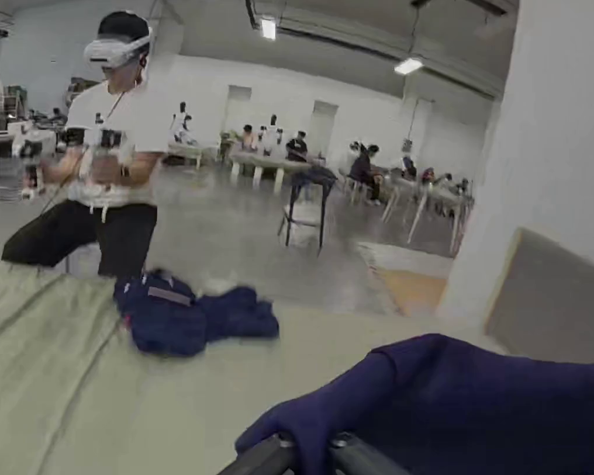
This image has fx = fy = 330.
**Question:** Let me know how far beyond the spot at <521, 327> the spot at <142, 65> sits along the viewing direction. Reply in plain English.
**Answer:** Depth-wise, the spot at <142, 65> exceeds the spot at <521, 327> by 0.22 m.

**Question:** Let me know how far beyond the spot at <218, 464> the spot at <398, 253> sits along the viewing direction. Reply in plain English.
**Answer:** Depth-wise, the spot at <398, 253> exceeds the spot at <218, 464> by 3.12 m.

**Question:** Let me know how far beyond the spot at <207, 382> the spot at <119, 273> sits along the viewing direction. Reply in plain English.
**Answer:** Depth-wise, the spot at <119, 273> exceeds the spot at <207, 382> by 0.37 m.

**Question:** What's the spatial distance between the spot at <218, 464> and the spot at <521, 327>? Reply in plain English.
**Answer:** Measured in 3D, the distance from the spot at <218, 464> to the spot at <521, 327> is 0.91 m.

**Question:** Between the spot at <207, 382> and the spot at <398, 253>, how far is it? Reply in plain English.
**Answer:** Straight-line distance, the spot at <398, 253> to the spot at <207, 382>: 3.22 m.

